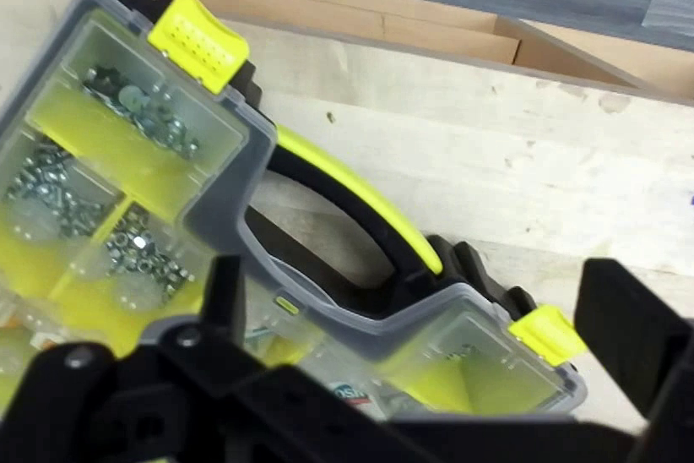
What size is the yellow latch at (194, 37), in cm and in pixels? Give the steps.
Real size ≈ 4.8 cm
Edges: (164, 13), (236, 71)
Apparent size = √((236 - 164)² + (71 - 13)²) = 92 px
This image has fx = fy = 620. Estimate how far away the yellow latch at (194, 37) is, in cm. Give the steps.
Distance from the camera = focal length · real size / apparent size = 620 · 4.8 / 92 = 32.3 cm
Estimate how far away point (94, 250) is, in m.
0.41
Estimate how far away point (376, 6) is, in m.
1.22
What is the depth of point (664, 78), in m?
1.27
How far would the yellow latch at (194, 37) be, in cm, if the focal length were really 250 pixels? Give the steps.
Distance from the camera = focal length · real size / apparent size = 250 · 4.8 / 92 = 13.0 cm
